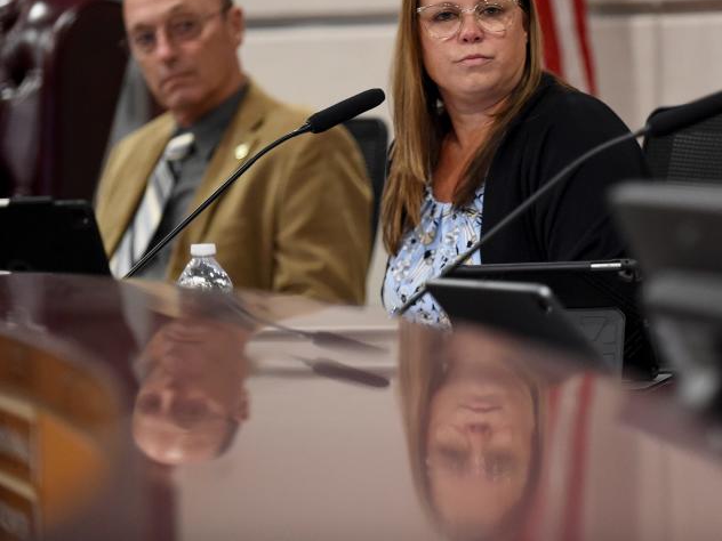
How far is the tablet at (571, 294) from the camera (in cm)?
581.1
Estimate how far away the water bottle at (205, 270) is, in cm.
625.5
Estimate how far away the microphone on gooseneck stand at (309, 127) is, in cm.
611.6
